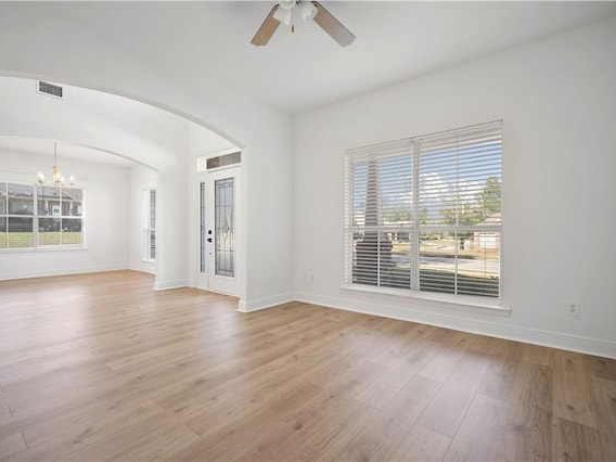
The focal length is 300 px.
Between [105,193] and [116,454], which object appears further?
[105,193]

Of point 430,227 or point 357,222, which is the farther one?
point 357,222

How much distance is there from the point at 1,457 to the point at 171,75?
349cm

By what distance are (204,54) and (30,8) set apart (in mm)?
1402

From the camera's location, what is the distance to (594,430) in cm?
168

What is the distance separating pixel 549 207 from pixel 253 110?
3.84 metres

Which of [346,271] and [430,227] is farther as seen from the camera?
[346,271]

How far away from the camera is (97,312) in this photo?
13.8 ft

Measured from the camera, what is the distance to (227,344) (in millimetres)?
3025

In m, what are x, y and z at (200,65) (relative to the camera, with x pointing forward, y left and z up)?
(3.48, 1.25, 1.93)

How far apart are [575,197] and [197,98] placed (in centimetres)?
421

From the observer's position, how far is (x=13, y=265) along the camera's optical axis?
7066 mm

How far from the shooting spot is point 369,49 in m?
3.11

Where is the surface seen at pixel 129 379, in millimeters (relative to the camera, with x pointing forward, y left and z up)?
(2315, 1373, -1142)

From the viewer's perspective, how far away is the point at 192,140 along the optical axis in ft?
20.5

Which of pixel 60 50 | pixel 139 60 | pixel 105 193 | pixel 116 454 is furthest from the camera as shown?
pixel 105 193

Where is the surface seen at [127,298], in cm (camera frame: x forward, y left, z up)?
(511, 307, -115)

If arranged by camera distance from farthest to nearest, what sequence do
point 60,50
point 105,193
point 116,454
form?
point 105,193, point 60,50, point 116,454

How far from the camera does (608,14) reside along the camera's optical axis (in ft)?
8.45

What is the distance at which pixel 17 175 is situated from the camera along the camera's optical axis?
721cm

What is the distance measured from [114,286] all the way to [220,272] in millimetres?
2444

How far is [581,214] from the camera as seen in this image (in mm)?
2747

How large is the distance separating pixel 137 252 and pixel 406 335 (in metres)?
8.19
